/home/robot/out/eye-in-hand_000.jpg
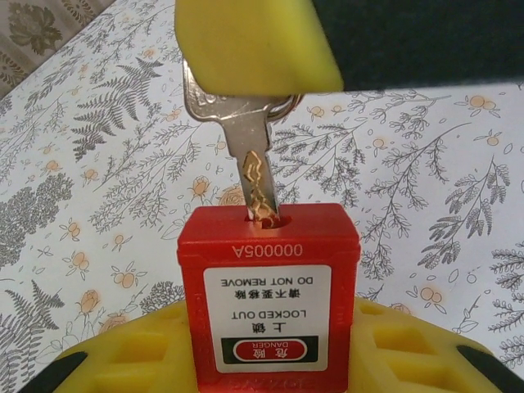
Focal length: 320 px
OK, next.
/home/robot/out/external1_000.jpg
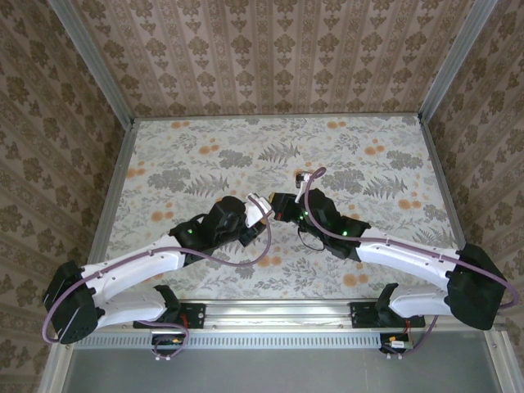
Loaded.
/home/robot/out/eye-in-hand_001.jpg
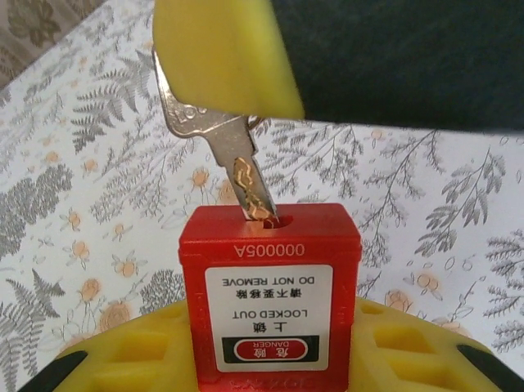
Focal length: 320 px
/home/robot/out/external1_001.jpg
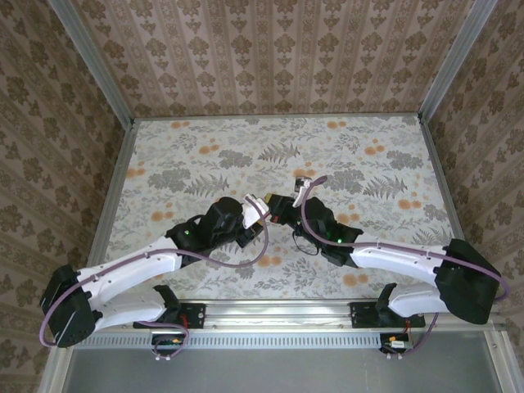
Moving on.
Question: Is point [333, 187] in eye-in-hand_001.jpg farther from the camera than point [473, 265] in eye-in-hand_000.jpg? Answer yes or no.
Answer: Yes.

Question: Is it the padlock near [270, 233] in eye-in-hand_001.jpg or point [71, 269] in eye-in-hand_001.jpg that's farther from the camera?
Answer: point [71, 269] in eye-in-hand_001.jpg

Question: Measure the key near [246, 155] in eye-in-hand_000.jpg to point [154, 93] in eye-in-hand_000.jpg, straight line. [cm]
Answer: 35.3

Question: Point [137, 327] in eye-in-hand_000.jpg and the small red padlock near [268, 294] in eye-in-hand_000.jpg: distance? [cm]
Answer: 3.2

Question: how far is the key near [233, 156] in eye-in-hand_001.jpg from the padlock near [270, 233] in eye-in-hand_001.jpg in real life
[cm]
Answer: 1.8

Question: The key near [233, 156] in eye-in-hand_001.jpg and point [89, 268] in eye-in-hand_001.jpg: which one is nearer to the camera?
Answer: key near [233, 156] in eye-in-hand_001.jpg

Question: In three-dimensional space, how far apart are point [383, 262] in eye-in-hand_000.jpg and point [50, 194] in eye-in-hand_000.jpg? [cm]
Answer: 34.0

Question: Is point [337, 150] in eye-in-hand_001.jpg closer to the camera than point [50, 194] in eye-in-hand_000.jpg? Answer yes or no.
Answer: Yes.

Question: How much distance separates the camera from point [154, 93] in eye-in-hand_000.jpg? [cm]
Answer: 37.5

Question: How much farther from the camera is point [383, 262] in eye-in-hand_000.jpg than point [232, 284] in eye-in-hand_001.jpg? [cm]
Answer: 17.0

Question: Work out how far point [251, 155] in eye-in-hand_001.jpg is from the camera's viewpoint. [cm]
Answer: 6.6

